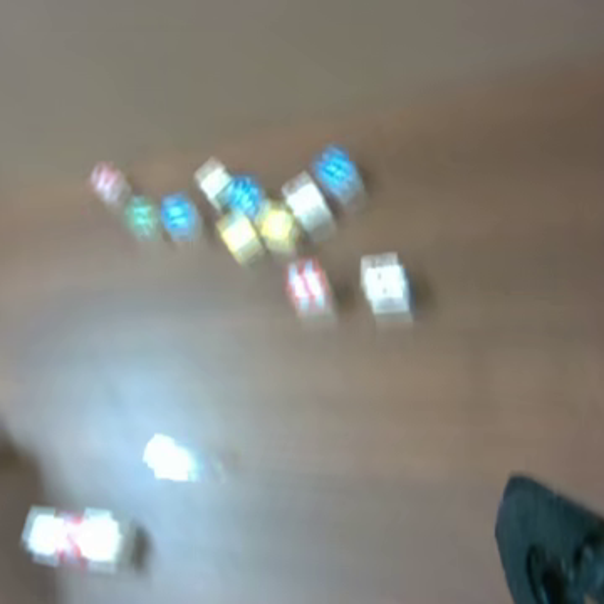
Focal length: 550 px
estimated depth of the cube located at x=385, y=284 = 44.4 centimeters
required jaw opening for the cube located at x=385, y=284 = 3.6 centimeters
